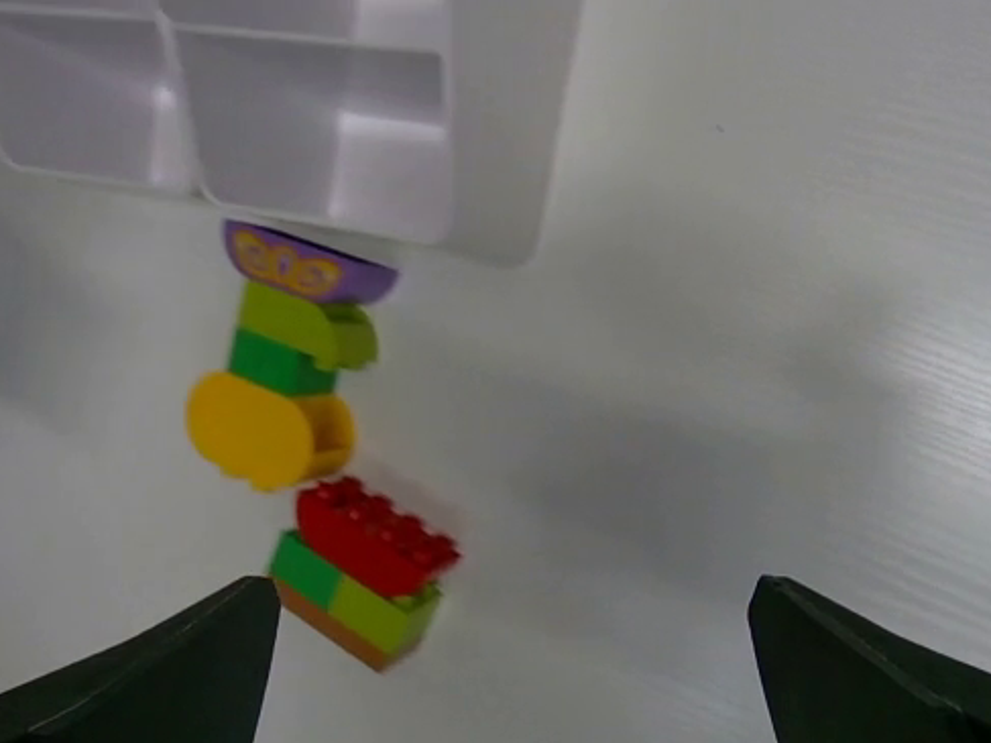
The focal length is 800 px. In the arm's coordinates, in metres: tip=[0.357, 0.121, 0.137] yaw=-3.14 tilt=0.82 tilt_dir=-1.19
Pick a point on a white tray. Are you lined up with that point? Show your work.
White tray: at (387, 108)
Where the gripper would land if it went straight down: (672, 491)
Offset right in the image ≈ -0.106 m
Offset up in the image ≈ 0.142 m
Image right, in the arm's axes = (cos(yaw), sin(yaw)) = (cos(-3.14), sin(-3.14)) = (-1.000, -0.002)
Image up, in the arm's axes = (-sin(yaw), cos(yaw)) = (0.002, -1.000)
Move = offset right × image right + offset up × image up = -0.106 × (-1.000, -0.002) + 0.142 × (0.002, -1.000) = (0.106, -0.142) m
Goal = tip + move = (0.357, 0.121) + (0.106, -0.142) = (0.463, -0.021) m
Distance to move = √(0.106² + (-0.142)²) = 0.177 m
Lined up (within 0.02 m)? 0.177 ≥ 0.02, so no
